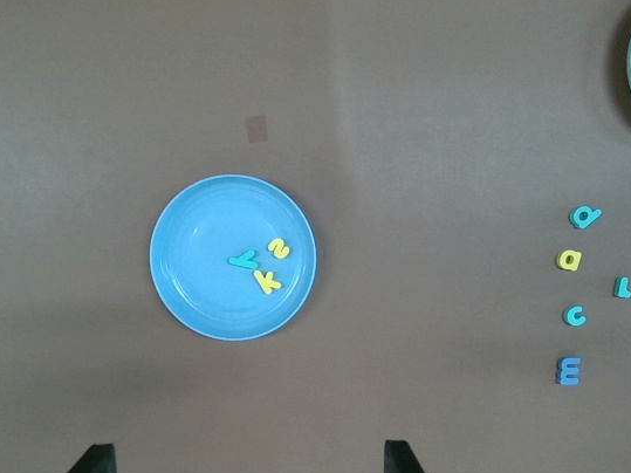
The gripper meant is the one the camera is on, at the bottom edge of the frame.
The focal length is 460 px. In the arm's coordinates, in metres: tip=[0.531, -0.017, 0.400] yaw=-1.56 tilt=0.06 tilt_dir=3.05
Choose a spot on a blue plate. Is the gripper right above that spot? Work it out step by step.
Blue plate: pixel (215, 286)
Going straight down, the gripper lands at: (274, 282)
Offset right in the picture ≈ -0.074 m
Offset up in the picture ≈ -0.003 m
Picture right, in the arm's axes = (cos(yaw), sin(yaw)) = (cos(-1.56), sin(-1.56)) = (0.011, -1.000)
Picture up, in the arm's axes = (-sin(yaw), cos(yaw)) = (1.000, 0.011)
Move = offset right × picture right + offset up × picture up = -0.074 × (0.011, -1.000) + (-0.003) × (1.000, 0.011) = (-0.004, 0.074) m
Goal = tip + move = (0.531, -0.017) + (-0.004, 0.074) = (0.527, 0.057) m
Distance to move = √((-0.004)² + 0.074²) = 0.074 m
Lined up (within 0.02 m)? 0.074 ≥ 0.02, so no
